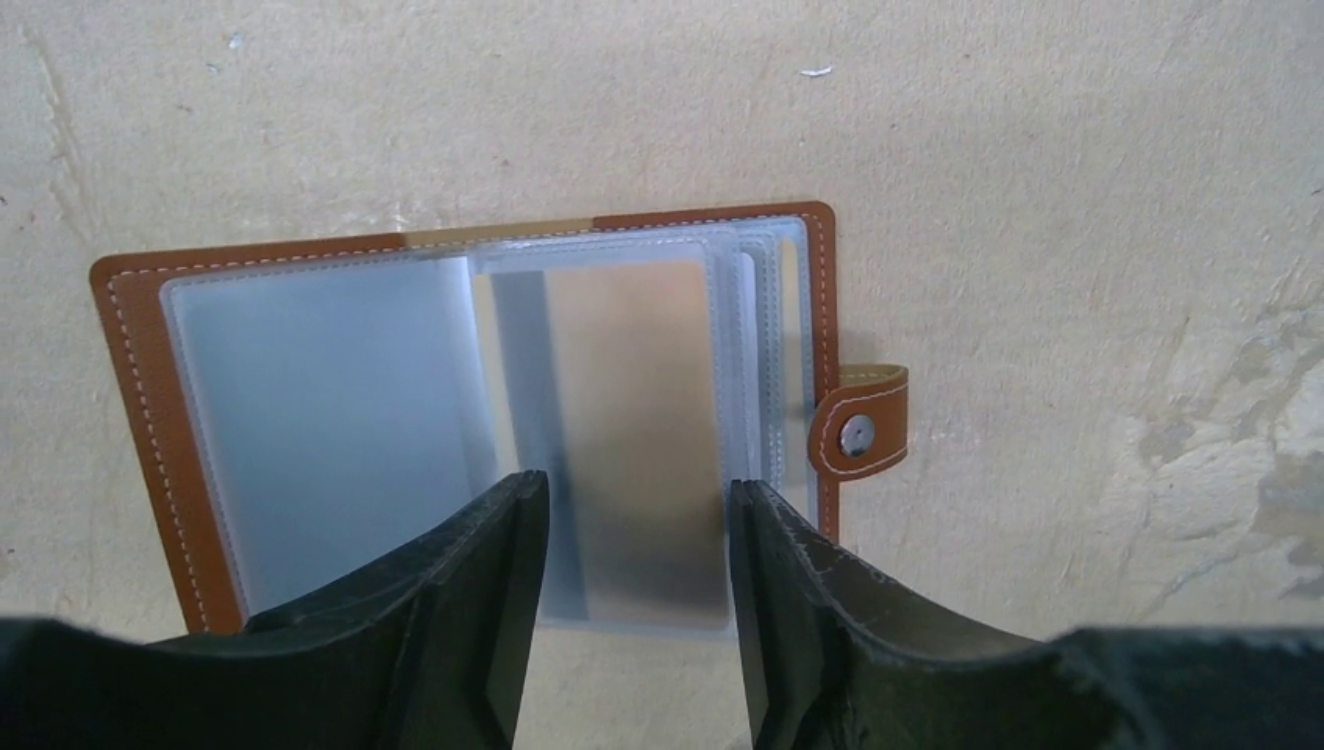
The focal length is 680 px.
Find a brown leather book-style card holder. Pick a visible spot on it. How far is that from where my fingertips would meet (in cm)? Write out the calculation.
Where the fingertips would meet: at (637, 489), depth: about 14.8 cm
Brown leather book-style card holder: at (356, 374), depth: about 16.7 cm
Ahead = object depth - fingertip depth = 16.7 - 14.8 = 1.9 cm
Right of the fingertips: about -7.1 cm
Down from the fingertips: about -2.5 cm
Total distance = sqrt(ahead^2 + right^2 + down^2) = sqrt(1.9^2 + (-7.1)^2 + (-2.5)^2) = 7.8 cm
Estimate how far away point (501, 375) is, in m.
0.168
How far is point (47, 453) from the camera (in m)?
0.168
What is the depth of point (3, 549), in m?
0.173
